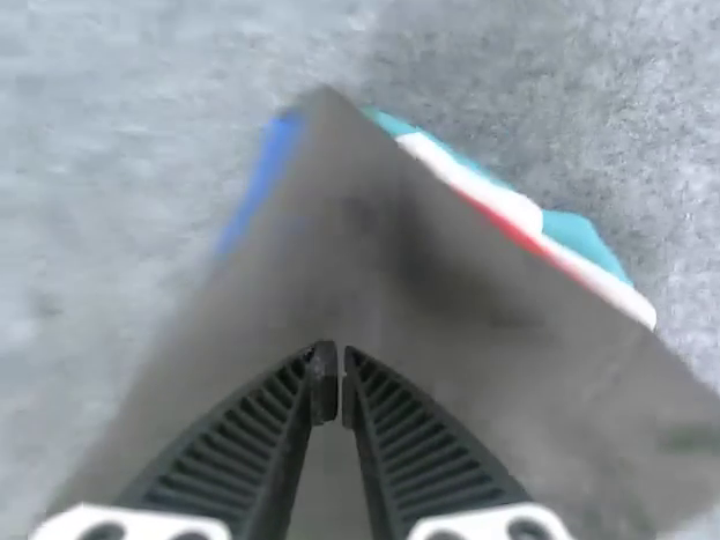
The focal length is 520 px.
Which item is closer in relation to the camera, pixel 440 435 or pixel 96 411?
pixel 440 435

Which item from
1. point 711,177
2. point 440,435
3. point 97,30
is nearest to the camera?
point 440,435

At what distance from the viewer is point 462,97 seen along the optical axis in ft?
0.689

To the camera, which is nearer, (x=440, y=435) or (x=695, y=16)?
(x=440, y=435)

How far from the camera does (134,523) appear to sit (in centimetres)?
7.1

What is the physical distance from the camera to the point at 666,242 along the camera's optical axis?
0.236m

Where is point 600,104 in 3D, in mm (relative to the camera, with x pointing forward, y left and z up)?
(220, -100, 69)

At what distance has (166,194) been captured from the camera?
0.198m

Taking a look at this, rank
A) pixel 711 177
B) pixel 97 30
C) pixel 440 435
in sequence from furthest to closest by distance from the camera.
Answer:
pixel 711 177, pixel 97 30, pixel 440 435

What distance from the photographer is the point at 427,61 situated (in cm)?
20.5

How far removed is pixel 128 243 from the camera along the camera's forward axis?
199mm

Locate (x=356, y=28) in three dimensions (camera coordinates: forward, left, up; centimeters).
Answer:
(19.9, 0.1, 9.2)

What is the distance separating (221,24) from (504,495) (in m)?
0.181

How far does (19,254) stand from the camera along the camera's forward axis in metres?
0.194

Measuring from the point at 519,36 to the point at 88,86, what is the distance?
0.539 ft

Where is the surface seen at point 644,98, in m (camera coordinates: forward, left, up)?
(0.222, -0.120, 0.072)

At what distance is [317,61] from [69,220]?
0.359 feet

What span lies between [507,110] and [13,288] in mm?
203

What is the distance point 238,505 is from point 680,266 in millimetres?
230

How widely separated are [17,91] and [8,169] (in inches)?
1.08

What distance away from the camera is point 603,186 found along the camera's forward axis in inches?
8.90

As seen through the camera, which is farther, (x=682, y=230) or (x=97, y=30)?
(x=682, y=230)

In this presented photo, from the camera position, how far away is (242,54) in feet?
0.637
